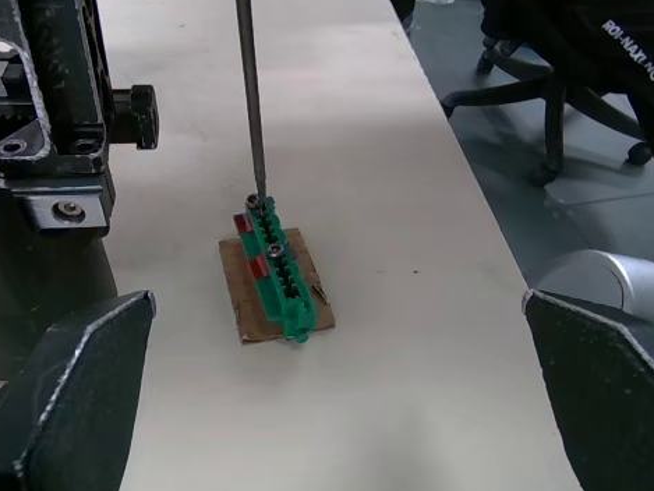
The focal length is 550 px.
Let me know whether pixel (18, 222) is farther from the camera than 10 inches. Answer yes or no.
no
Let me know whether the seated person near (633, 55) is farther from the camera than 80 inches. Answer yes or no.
no
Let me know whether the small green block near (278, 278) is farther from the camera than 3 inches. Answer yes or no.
yes
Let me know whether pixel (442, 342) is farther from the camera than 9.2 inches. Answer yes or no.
no
